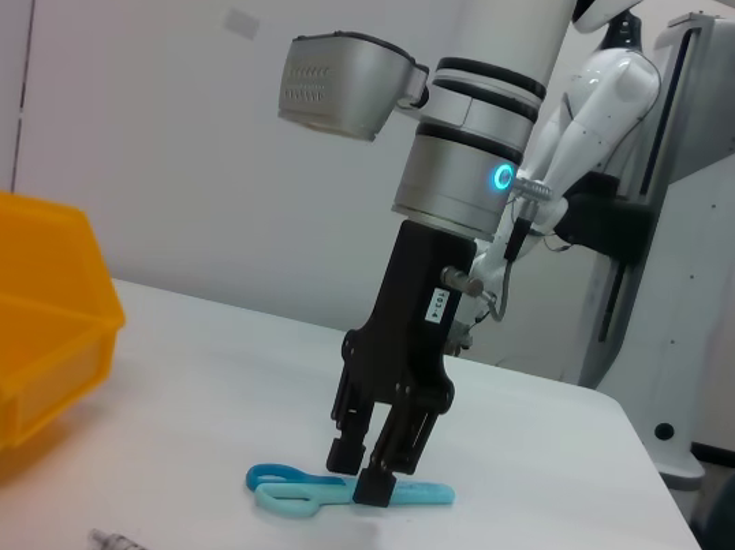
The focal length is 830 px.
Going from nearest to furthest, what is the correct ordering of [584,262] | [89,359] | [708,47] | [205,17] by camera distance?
[89,359]
[205,17]
[708,47]
[584,262]

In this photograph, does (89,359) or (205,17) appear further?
(205,17)

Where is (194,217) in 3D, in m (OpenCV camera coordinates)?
(-0.169, -0.056, 0.808)

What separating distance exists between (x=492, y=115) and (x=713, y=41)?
5.513 feet

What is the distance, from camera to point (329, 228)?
31.84 inches

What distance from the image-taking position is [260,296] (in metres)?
0.822

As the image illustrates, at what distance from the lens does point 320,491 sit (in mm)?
445

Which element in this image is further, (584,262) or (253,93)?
(584,262)

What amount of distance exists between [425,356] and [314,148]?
0.429m

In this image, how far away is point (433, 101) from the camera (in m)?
0.391

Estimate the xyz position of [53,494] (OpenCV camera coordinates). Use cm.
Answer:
(-15.3, 10.7, 40.2)

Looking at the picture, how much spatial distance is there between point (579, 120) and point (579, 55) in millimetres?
709

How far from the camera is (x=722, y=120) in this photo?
6.123ft

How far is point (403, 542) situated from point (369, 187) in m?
0.435

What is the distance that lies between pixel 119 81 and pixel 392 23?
0.861ft

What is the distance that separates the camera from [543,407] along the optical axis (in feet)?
2.255

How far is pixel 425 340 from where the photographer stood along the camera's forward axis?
1.323 ft

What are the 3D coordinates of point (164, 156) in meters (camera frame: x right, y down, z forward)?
(-0.196, -0.115, 0.798)

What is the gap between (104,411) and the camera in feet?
1.653

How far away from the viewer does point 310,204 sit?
804mm

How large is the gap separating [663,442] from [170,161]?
1.584 metres

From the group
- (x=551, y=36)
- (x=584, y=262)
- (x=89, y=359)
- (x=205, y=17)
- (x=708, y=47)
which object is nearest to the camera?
(x=551, y=36)

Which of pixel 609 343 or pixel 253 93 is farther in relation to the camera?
pixel 609 343
